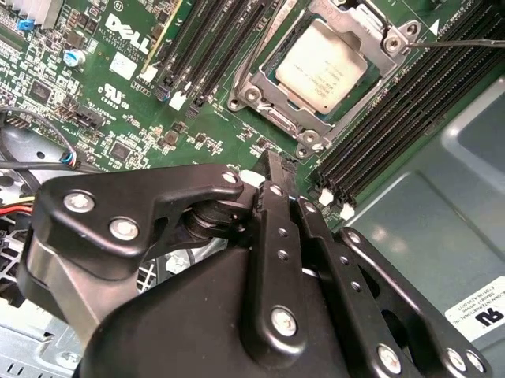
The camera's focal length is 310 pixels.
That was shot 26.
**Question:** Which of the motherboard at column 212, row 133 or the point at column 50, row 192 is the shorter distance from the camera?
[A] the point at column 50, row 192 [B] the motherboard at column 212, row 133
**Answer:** A

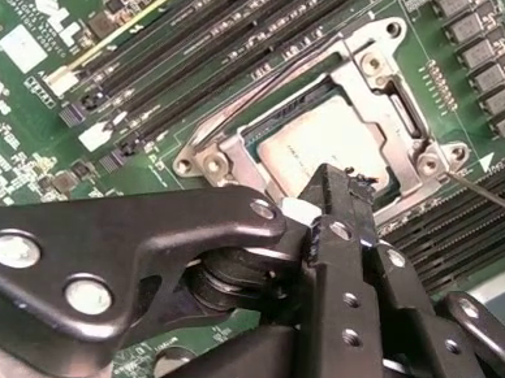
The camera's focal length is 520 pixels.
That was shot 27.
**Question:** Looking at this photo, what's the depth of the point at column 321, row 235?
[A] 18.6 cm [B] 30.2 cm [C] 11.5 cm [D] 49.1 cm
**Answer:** C

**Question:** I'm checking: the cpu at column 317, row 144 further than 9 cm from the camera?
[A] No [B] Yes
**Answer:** B

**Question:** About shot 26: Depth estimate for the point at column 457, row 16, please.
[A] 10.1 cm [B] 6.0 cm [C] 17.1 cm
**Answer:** C

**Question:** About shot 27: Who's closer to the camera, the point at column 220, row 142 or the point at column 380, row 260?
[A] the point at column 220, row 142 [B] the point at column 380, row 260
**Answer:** B

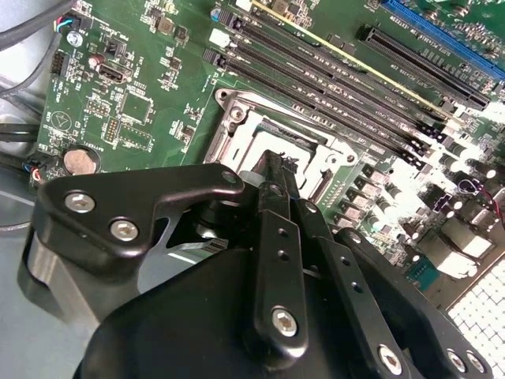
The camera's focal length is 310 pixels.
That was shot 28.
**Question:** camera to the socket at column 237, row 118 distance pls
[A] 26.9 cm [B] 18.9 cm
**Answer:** B

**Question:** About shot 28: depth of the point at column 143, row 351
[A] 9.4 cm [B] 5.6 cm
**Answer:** B

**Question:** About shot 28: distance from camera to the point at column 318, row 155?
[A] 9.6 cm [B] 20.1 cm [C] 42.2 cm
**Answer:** B

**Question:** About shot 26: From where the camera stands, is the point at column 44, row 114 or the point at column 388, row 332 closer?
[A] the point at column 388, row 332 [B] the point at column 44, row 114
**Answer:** A

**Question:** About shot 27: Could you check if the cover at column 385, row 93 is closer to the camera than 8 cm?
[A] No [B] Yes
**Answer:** A

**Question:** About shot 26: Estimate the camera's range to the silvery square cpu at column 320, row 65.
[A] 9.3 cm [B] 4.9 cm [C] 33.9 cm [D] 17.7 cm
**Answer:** D

